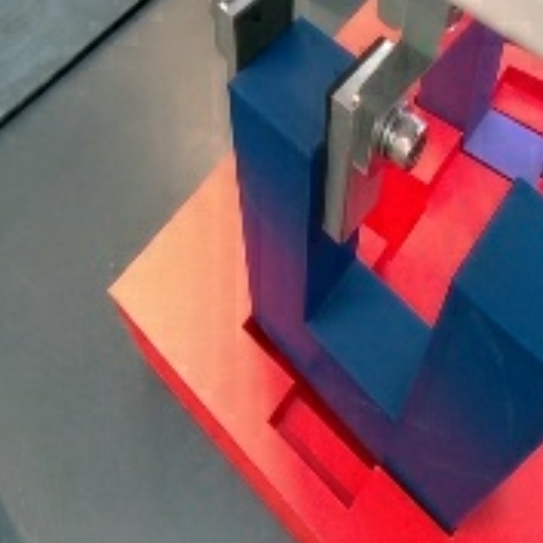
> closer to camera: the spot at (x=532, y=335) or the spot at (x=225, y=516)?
spot at (x=532, y=335)
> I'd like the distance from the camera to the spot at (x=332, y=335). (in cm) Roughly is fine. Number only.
17
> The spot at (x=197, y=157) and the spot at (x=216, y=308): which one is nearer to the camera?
spot at (x=216, y=308)
